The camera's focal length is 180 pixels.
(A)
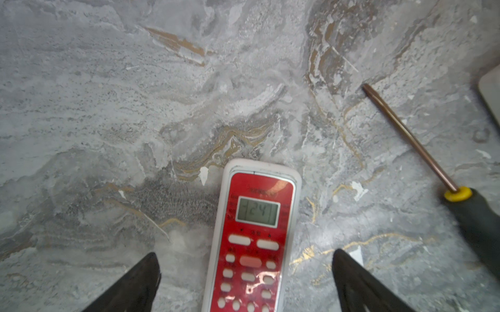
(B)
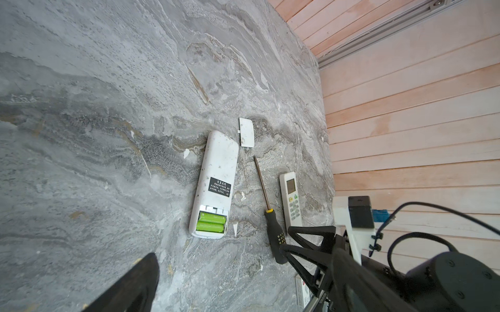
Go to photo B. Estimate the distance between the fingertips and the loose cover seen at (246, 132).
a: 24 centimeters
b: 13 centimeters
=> a: 24 centimeters
